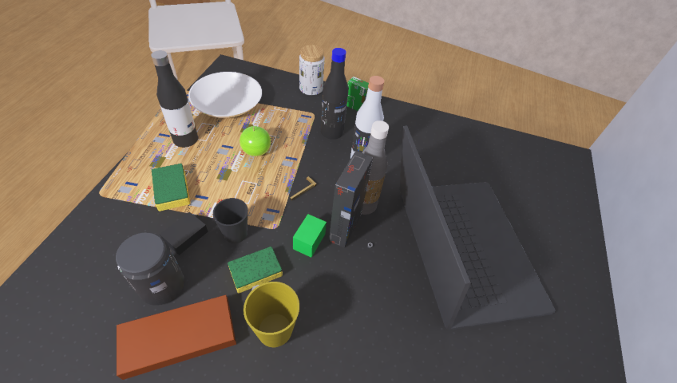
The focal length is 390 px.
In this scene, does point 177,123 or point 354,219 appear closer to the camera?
point 354,219

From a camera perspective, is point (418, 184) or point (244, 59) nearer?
point (418, 184)

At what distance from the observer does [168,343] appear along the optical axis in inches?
24.73

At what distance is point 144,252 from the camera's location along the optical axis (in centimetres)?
61.7

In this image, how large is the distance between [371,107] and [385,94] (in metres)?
1.732

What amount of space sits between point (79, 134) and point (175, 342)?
1882mm

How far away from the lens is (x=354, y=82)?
3.343 ft

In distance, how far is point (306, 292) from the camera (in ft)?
2.397

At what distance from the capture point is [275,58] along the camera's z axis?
103.32 inches

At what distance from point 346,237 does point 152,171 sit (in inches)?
17.62

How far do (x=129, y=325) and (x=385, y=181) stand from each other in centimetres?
58.8

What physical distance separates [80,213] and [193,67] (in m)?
1.933

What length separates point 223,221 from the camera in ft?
2.558

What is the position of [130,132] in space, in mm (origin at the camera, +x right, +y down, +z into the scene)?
(-1120, -316, 2087)

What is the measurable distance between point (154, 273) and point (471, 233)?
2.022 feet

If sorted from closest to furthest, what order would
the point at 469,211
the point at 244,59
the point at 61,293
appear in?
the point at 61,293 < the point at 469,211 < the point at 244,59

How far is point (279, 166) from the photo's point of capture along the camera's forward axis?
0.922 metres

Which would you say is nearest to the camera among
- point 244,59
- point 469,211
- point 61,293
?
point 61,293

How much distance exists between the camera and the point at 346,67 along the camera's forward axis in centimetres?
262.6

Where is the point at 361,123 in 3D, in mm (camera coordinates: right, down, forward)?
(49, -148, 839)

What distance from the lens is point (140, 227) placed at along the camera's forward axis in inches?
31.09

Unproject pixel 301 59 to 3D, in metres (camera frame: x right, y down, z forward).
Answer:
(-0.098, -0.349, 1.024)
